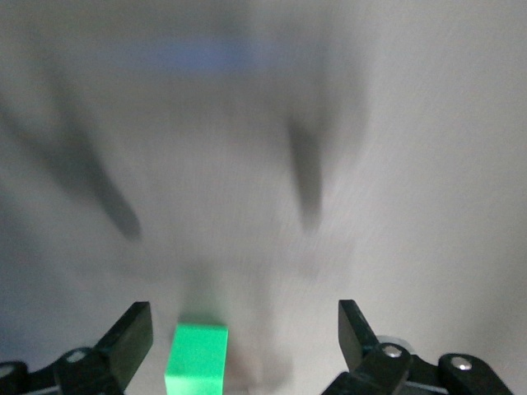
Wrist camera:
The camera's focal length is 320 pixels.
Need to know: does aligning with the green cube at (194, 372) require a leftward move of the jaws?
Yes.
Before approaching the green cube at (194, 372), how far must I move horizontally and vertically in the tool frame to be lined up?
Left by 0.032 meters, down by 0.041 meters.
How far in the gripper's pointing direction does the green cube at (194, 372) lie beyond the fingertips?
0.020 meters.
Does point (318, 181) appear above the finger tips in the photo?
Yes.
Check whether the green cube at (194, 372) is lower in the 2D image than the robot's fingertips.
Yes.
